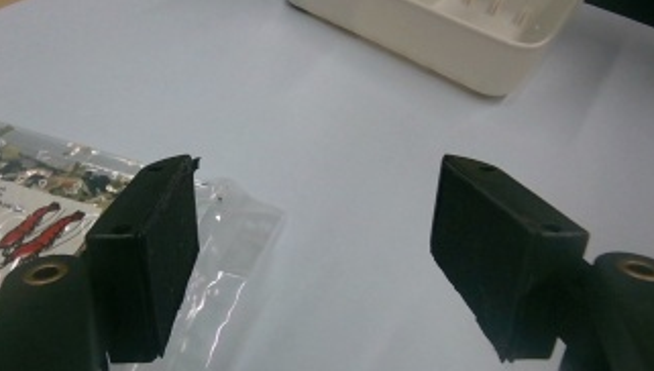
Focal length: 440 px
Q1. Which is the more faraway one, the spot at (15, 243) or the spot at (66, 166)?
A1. Farther: the spot at (66, 166)

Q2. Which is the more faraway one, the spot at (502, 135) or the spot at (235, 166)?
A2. Farther: the spot at (502, 135)

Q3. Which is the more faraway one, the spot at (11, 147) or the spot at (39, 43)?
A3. Farther: the spot at (39, 43)

